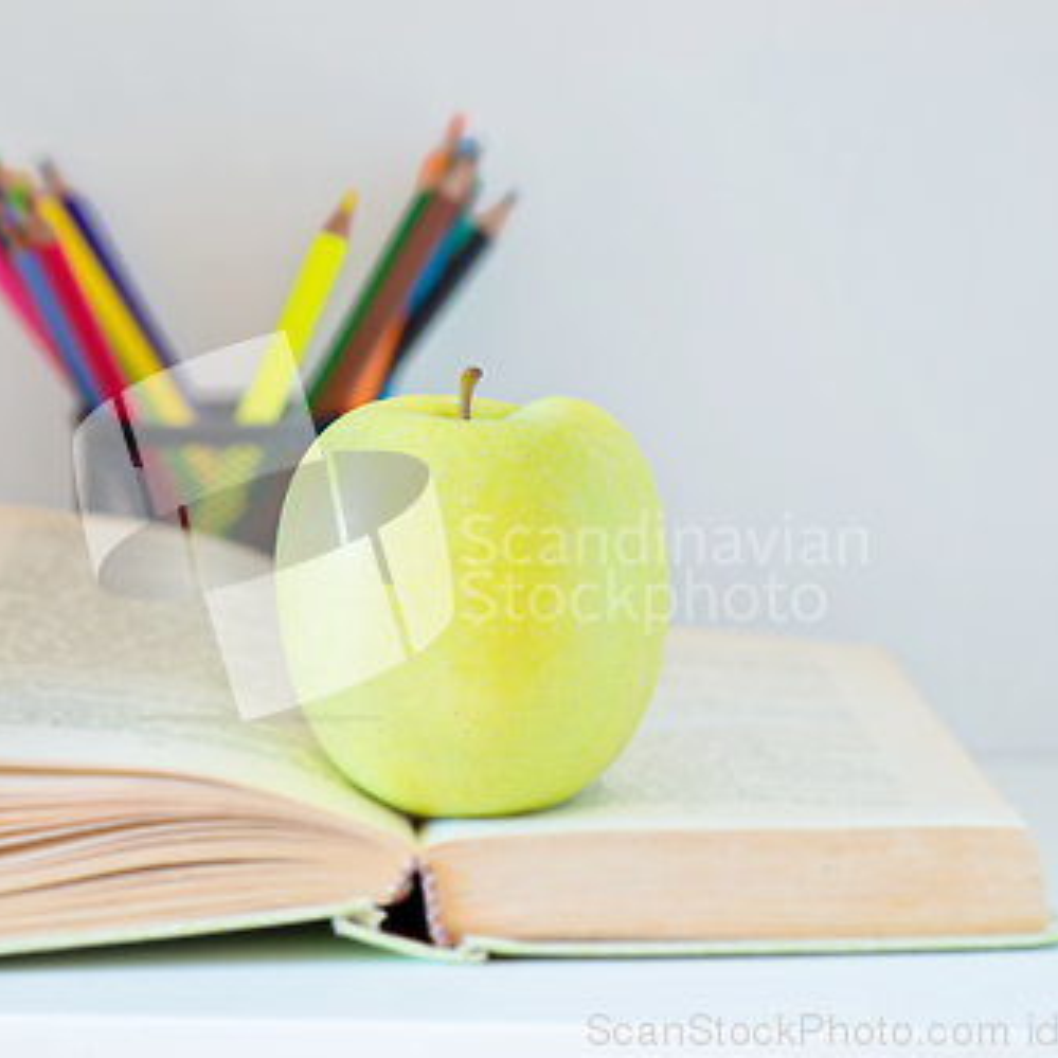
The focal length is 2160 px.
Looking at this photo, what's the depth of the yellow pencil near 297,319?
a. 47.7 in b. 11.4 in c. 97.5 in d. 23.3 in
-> d. 23.3 in
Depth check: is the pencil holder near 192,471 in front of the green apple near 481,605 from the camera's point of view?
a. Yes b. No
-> b. No
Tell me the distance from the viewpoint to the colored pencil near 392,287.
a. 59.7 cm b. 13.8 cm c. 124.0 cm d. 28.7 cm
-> a. 59.7 cm
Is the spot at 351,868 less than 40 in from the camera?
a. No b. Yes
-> b. Yes
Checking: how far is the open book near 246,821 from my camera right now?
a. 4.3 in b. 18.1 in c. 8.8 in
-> b. 18.1 in
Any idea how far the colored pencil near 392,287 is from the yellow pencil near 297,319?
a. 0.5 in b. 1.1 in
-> b. 1.1 in
